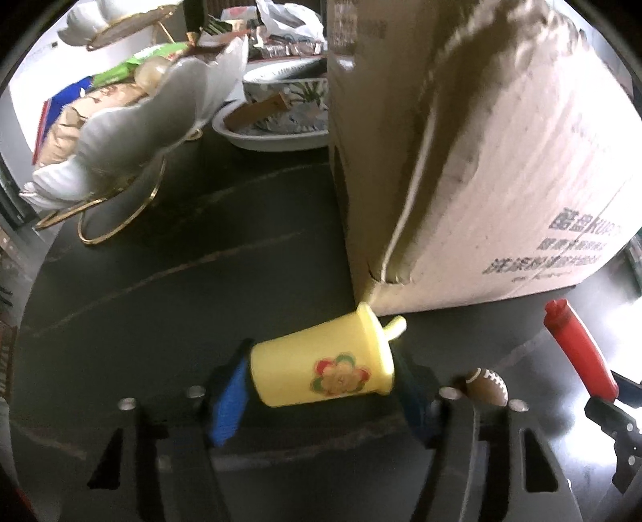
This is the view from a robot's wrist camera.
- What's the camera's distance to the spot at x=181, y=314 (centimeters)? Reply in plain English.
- The spot at x=181, y=314 is at a depth of 14.1 centimeters.
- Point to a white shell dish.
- x=141, y=133
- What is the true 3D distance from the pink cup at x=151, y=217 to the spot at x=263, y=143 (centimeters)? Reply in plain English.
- There isn't a pink cup in this view.
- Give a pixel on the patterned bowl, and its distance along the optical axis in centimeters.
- x=281, y=121, 21.2 centimeters
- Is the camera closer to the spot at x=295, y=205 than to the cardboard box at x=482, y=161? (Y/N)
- N
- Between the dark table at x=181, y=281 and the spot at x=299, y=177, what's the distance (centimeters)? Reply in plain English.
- The distance separating the dark table at x=181, y=281 and the spot at x=299, y=177 is roughly 13.2 centimeters.
